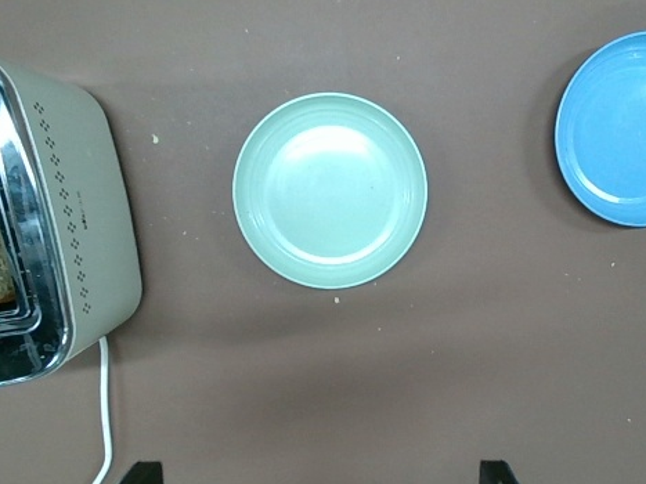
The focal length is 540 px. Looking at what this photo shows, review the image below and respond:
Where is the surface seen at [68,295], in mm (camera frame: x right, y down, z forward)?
(-195, 41, 421)

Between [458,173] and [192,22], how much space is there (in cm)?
31.4

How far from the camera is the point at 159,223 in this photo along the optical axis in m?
0.584

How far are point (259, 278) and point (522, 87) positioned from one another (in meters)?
0.347

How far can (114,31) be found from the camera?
56.2cm

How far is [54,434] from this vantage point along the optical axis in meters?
0.612

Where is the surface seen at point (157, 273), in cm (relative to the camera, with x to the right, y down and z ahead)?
(-17.9, 3.4, 59.0)

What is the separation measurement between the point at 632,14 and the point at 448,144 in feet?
0.770

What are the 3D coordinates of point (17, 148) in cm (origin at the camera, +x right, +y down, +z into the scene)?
(-21.7, -6.6, 39.8)

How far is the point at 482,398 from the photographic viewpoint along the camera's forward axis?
0.604 metres

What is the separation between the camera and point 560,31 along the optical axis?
0.555 meters

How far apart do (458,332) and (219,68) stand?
0.383 m

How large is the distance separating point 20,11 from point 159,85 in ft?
0.491

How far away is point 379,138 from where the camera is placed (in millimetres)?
560

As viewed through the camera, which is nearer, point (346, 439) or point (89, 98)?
point (89, 98)

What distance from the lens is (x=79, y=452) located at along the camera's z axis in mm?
614

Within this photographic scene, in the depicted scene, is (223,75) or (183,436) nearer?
(223,75)

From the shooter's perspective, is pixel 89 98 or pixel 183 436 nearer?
pixel 89 98

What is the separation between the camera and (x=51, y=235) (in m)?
0.410

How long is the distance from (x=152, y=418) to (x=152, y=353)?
0.253ft

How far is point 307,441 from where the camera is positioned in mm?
612
